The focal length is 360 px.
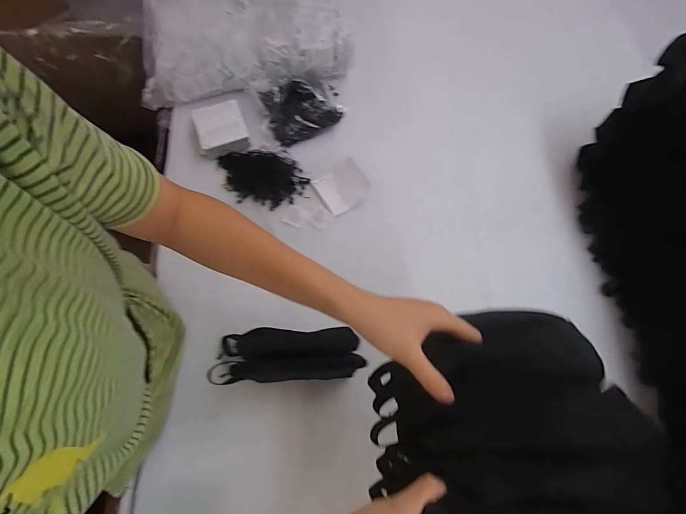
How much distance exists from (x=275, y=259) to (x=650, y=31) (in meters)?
1.816

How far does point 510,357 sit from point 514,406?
0.044 metres

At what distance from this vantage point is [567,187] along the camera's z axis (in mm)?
723

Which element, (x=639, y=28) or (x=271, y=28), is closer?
(x=271, y=28)

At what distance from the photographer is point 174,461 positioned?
1.630 feet

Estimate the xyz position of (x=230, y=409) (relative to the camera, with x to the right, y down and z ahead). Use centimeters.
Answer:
(-17.7, 24.0, 55.8)

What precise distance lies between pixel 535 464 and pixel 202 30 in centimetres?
91.3

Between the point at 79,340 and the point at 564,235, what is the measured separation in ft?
2.589

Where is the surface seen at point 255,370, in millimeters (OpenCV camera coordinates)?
(-127, 165, 516)

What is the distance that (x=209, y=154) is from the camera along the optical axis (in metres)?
0.723

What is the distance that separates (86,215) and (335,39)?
0.669m

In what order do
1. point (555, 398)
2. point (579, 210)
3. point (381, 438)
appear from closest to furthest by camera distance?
1. point (555, 398)
2. point (381, 438)
3. point (579, 210)

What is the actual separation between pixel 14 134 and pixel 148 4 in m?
0.825

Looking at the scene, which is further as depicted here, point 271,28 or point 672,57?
point 271,28

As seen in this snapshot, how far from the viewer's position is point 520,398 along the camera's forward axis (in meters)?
0.305

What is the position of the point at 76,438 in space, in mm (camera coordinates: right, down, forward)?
(-189, 129, 252)

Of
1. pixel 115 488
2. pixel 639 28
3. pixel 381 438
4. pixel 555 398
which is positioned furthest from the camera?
pixel 639 28

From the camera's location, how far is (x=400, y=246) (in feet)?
2.831

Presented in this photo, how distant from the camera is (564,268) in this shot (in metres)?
0.705

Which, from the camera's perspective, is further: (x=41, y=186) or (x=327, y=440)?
(x=327, y=440)

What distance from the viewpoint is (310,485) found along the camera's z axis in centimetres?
49.4

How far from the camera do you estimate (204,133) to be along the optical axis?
2.299 ft

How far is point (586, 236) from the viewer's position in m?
0.689
